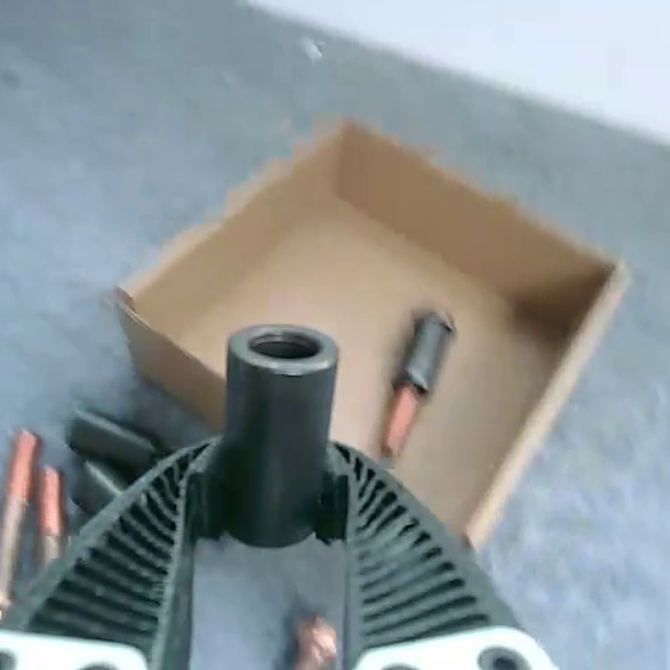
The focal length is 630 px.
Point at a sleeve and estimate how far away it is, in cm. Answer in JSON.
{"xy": [279, 420], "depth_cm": 10.5}
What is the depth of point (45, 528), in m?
0.23
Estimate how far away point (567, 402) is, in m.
0.29
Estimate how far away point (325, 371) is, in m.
0.10
